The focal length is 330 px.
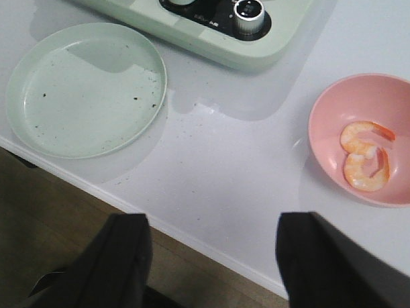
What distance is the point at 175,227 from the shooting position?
33.7 centimetres

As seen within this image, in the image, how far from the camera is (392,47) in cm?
41.5

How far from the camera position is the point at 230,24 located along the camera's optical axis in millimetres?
358

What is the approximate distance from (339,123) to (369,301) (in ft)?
1.034

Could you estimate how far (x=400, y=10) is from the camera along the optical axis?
43.8cm

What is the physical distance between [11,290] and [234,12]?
47.26 inches

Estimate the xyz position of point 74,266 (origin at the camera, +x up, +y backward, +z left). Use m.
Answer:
(-0.028, -0.084, 0.033)

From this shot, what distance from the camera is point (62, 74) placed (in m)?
0.407

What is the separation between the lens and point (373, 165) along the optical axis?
1.124 feet

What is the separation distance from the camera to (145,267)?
103 millimetres

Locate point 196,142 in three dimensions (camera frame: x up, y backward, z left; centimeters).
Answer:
(1.3, -37.2, 1.0)

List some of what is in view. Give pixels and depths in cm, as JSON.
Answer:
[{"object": "pink bowl", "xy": [335, 103], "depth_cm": 34.2}, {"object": "plate", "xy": [88, 89], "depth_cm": 39.8}]

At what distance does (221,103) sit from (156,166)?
0.108m

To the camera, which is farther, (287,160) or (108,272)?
(287,160)

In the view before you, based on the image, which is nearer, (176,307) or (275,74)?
(275,74)

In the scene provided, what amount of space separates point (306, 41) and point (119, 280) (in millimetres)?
413

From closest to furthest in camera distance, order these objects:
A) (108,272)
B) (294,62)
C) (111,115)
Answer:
(108,272), (111,115), (294,62)

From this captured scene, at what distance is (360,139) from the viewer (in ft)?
1.164
